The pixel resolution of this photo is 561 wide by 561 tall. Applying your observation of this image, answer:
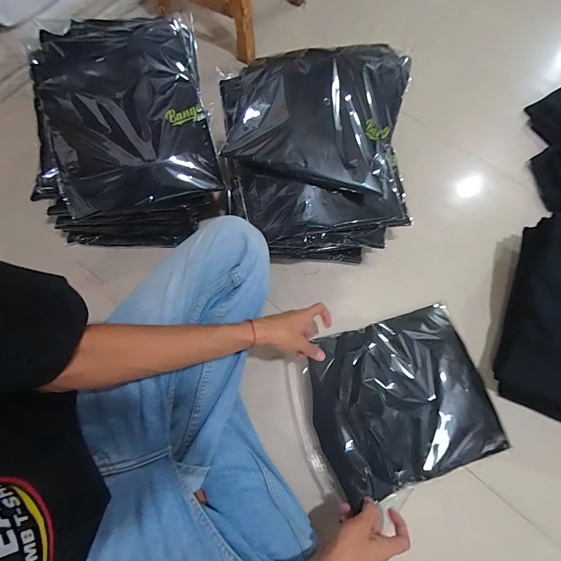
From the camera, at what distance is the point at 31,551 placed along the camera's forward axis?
0.929 feet

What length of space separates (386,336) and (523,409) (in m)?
0.27

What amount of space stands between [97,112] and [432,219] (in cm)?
70.7

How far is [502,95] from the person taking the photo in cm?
84.7

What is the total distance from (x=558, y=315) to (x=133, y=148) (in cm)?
84.1

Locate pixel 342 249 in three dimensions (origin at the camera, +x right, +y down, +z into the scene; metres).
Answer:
(0.130, -0.065, 0.680)

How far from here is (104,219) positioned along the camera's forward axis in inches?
25.75

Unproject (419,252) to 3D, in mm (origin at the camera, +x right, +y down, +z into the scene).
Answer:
(300, -61, 702)

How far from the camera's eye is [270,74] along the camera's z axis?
55.7 centimetres

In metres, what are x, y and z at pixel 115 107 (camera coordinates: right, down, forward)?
(-0.298, -0.314, 0.596)

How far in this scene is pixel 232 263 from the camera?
47.7 cm

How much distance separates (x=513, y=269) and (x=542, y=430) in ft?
1.03

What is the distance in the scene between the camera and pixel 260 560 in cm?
43.0

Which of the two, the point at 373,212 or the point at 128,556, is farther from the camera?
the point at 373,212

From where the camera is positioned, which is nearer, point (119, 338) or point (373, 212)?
point (119, 338)

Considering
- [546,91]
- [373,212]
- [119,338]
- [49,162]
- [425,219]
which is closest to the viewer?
[119,338]

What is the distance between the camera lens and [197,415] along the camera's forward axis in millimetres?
502

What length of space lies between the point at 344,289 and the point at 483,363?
0.29 meters

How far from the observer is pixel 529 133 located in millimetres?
812

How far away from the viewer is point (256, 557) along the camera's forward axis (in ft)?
1.42

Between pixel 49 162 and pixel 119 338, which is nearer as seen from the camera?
pixel 119 338

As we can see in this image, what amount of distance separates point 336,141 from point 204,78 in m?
0.58

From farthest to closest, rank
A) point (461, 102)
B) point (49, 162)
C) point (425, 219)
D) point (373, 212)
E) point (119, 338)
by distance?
point (461, 102)
point (425, 219)
point (49, 162)
point (373, 212)
point (119, 338)
